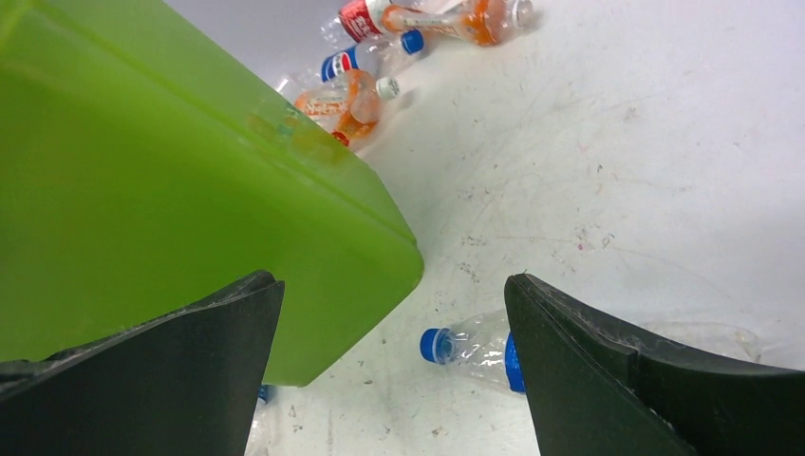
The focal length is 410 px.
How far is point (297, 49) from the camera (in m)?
0.697
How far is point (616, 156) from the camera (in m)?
0.356
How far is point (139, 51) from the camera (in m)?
0.241
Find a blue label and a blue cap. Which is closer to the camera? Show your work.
Blue label: pixel (342, 62), depth ≈ 62.3 cm
Blue cap: pixel (434, 342), depth ≈ 35.7 cm
Depths: 35.7 < 62.3
Answer: blue cap
